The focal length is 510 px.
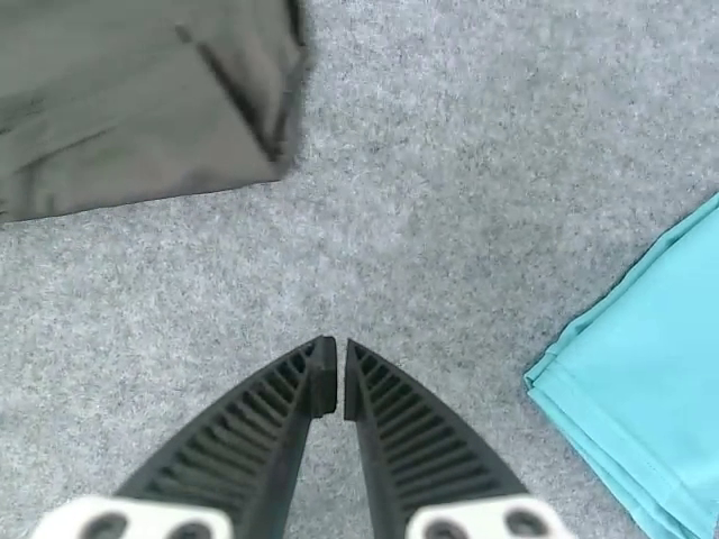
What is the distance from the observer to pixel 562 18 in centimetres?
31.0

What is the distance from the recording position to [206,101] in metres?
0.280

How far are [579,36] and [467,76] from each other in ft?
0.251

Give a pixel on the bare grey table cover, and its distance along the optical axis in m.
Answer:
(448, 203), 0.297 m

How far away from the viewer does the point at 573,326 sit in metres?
0.298

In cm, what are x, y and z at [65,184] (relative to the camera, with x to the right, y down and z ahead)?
(-16.2, -4.5, 26.9)

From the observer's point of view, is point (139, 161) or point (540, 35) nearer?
point (139, 161)

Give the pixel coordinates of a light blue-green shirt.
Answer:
(652,372)

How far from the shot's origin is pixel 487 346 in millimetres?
298

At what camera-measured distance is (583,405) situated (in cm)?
28.3

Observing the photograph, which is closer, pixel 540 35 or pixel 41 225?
pixel 41 225

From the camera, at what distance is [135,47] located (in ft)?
0.905

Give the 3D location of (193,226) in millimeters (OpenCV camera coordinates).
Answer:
(-97, -24, 277)

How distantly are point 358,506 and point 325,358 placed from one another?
19.0cm

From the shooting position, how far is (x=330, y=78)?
29.0 cm

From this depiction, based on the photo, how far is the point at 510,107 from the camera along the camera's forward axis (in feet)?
0.998

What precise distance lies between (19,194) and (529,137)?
285mm

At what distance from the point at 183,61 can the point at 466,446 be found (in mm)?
266
